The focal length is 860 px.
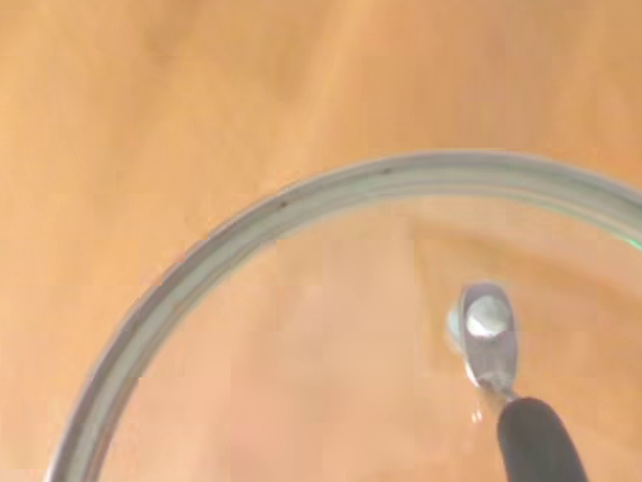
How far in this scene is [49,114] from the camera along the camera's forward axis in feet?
1.045

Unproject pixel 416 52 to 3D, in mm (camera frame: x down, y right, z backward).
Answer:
(-73, 37, -330)

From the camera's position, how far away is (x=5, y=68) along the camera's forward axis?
31.8 cm

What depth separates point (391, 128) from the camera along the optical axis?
32.8 centimetres

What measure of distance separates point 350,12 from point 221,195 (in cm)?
8.7

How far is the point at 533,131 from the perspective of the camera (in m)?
0.330

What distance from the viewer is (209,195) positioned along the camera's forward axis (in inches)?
12.68

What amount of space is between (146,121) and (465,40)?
126mm

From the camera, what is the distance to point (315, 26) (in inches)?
12.94

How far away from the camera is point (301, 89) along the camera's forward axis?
0.327 metres

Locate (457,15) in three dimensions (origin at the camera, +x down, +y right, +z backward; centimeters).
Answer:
(-8.8, 5.3, -33.2)

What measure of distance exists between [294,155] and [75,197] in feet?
0.269

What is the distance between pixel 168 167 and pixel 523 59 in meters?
0.143

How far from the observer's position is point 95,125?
0.320 meters

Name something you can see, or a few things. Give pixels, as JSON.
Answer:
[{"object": "lid", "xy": [437, 359]}]
